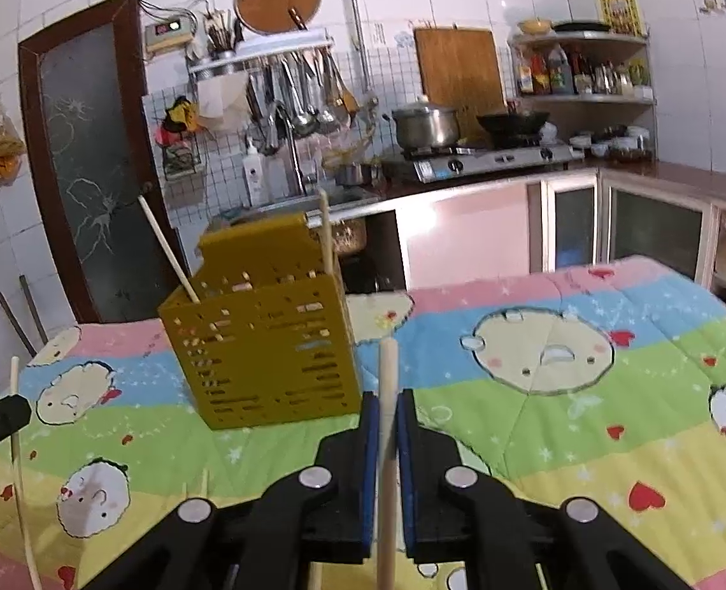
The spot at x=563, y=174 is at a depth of 4.3 feet.
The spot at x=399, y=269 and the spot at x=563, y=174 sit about 2.4 feet from each other.
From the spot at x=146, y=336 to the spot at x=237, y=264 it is 1.0 feet.
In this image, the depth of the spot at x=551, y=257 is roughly 4.7 feet.
